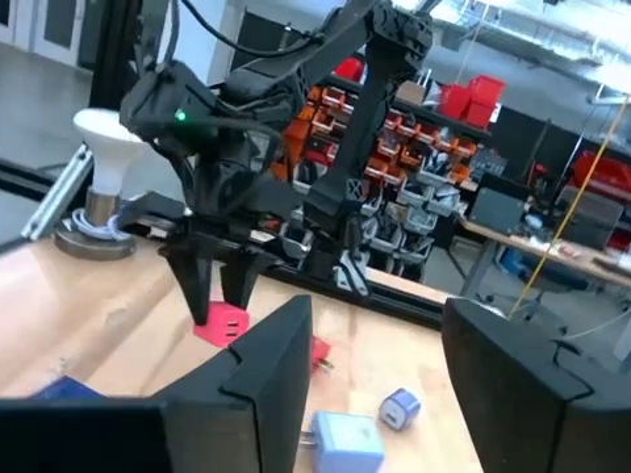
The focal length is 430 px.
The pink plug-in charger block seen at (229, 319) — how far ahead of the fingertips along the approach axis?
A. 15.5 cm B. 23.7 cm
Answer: B. 23.7 cm
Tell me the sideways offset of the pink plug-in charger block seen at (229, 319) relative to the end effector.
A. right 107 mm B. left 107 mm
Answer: B. left 107 mm
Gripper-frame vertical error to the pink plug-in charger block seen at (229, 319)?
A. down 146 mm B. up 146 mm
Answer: A. down 146 mm
